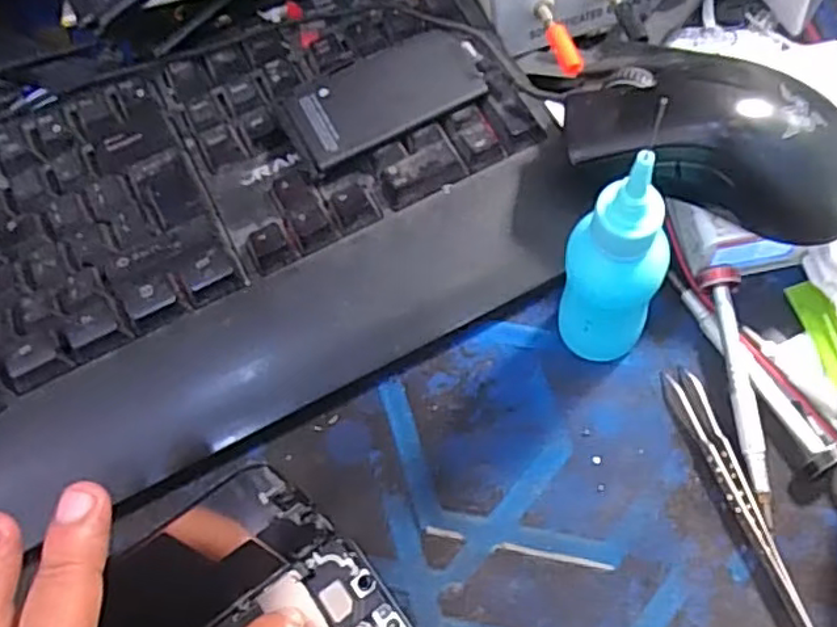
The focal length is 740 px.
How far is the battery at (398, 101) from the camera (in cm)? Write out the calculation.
Opposite edges: (296, 141), (475, 53)
Actual size ≈ 8.9 cm
Size in pixels = √((475 − 296)² + (141 − 53)²) = 199 px
Distance = focal length × actual size / size in pixels = 740 × 8.9 / 199 = 33.1 cm
